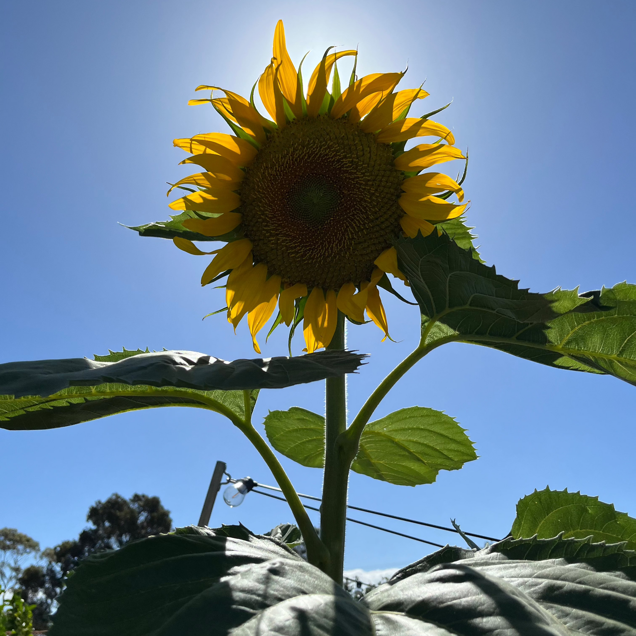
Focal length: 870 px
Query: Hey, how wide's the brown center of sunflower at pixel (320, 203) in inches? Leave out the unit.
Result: 6.3
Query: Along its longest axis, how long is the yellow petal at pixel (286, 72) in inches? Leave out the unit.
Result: 3.7
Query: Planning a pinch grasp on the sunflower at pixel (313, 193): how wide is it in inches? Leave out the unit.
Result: 10.4
